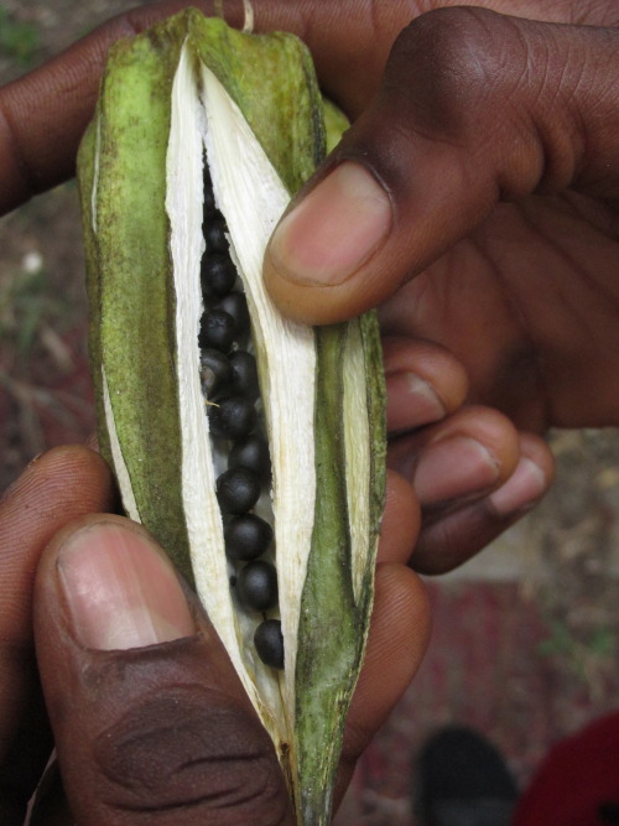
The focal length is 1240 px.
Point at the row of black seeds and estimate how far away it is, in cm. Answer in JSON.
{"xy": [235, 427], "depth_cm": 16.1}
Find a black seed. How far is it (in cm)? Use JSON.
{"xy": [270, 643], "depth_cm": 15.3}
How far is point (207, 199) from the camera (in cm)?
16.8
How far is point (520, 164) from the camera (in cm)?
16.8
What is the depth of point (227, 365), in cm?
16.2
